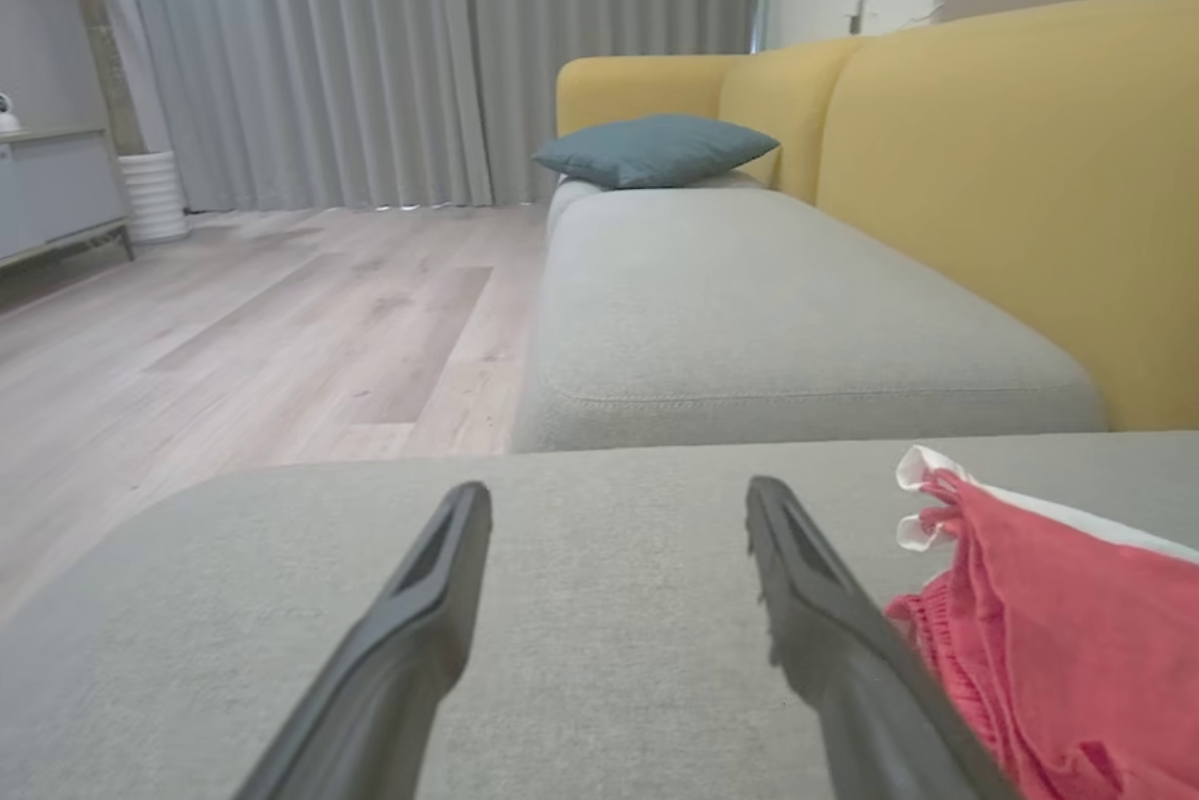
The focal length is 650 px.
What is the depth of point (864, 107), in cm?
122.7
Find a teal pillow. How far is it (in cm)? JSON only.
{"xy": [654, 151], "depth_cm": 155.0}
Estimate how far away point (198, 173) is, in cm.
342.6
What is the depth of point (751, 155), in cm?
166.3
